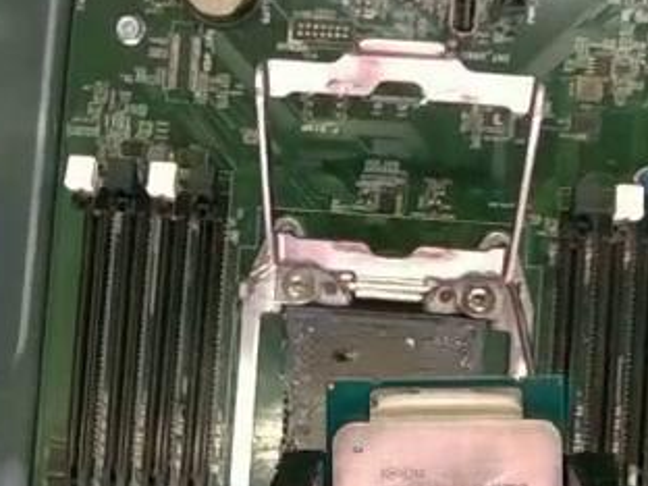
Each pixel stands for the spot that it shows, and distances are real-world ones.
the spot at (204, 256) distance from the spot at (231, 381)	3.3 cm.
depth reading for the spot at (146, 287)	22.2 cm.
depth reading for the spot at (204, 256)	22.0 cm.
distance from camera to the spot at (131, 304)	22.3 cm.
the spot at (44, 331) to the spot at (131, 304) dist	2.5 cm.
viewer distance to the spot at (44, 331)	22.8 cm.
